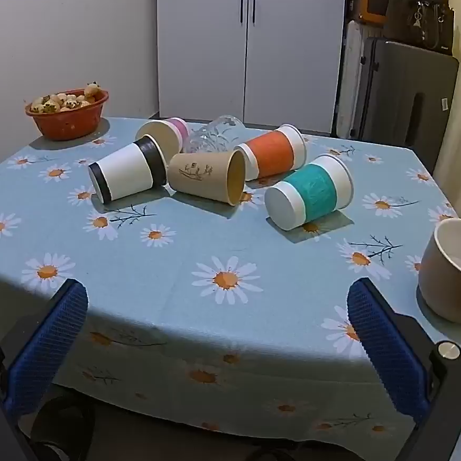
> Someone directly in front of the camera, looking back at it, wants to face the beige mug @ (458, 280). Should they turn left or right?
left
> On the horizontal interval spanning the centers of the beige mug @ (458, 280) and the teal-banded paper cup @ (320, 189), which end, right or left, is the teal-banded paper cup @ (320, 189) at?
left
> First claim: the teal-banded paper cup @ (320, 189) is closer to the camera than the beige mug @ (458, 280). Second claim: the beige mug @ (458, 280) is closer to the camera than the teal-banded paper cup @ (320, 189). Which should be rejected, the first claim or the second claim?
the first claim
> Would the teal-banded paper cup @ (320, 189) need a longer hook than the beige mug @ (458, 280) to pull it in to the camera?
yes
